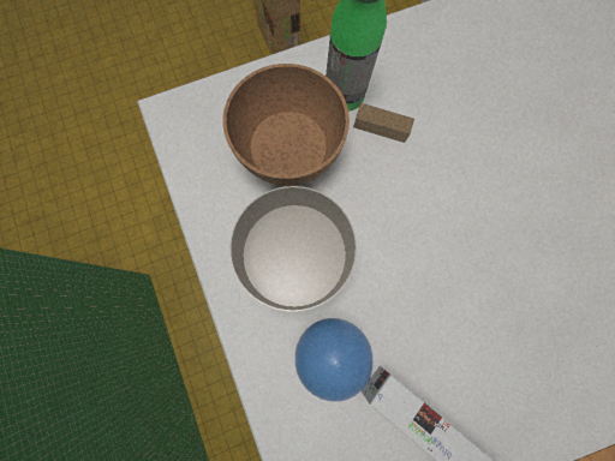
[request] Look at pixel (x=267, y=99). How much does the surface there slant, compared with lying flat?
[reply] 72 degrees
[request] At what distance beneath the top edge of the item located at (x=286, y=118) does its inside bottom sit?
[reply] 0.05 metres
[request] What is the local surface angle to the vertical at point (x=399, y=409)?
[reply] 90 degrees
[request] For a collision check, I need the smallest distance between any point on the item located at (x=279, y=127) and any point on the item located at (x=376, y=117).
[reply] 0.02 metres
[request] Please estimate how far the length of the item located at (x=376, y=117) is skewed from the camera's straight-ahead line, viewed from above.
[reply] 77 degrees
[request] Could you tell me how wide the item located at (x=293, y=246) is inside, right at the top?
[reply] 0.10 metres
